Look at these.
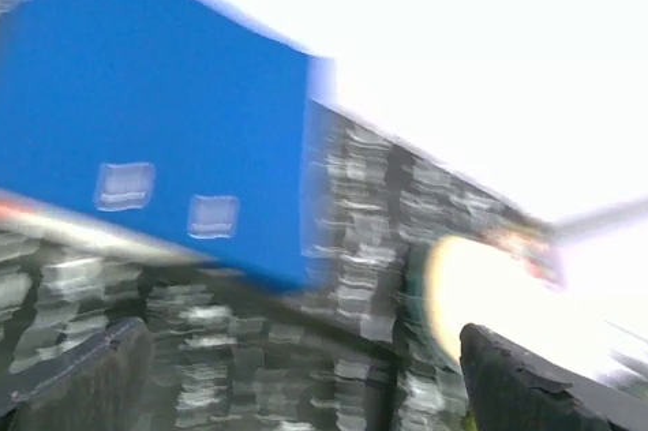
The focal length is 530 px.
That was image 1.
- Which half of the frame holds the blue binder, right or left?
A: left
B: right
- A
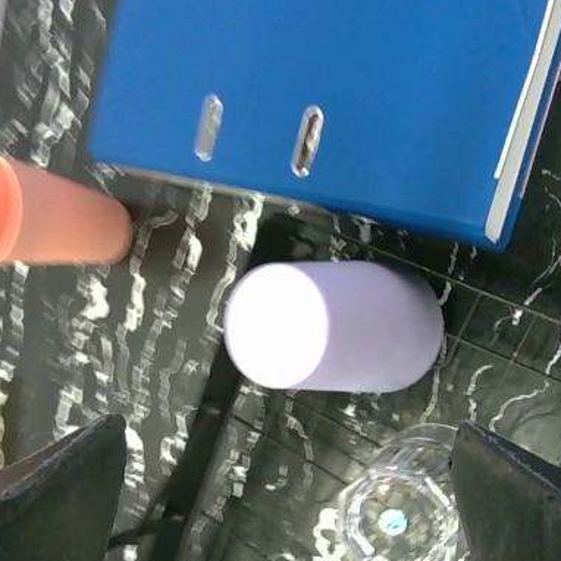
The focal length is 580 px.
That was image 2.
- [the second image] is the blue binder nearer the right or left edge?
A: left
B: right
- B
